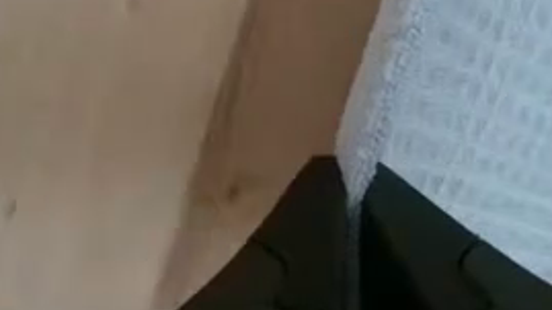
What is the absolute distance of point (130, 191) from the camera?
11.6 centimetres

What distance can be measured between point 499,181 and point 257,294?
11.2 centimetres

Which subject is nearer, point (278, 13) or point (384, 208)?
point (384, 208)

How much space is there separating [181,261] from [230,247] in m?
0.010

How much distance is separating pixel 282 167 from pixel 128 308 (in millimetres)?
38

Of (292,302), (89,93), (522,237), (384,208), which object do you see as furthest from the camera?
(522,237)

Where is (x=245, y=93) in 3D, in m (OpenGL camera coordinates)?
(-0.006, 0.011, -0.120)

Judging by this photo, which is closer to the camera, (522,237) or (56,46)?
(56,46)

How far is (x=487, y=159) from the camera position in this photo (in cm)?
15.7

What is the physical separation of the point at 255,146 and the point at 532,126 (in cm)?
7.7

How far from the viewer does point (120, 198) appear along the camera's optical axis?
4.55 inches

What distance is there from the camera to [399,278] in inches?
2.88

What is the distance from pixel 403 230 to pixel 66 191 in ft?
0.191

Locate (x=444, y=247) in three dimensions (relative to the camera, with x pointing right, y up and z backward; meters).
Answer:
(0.019, -0.010, -0.075)

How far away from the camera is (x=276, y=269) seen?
70 mm

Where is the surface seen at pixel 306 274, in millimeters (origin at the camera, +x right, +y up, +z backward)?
(3, -12, -69)

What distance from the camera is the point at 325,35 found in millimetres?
124

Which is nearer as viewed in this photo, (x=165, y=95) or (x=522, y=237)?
(x=165, y=95)

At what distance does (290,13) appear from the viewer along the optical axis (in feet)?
0.388

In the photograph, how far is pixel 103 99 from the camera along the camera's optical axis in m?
0.108

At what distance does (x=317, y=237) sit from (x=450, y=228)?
16 mm

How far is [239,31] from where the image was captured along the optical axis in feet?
0.376

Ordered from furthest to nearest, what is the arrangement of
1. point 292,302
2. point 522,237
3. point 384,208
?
point 522,237 → point 384,208 → point 292,302
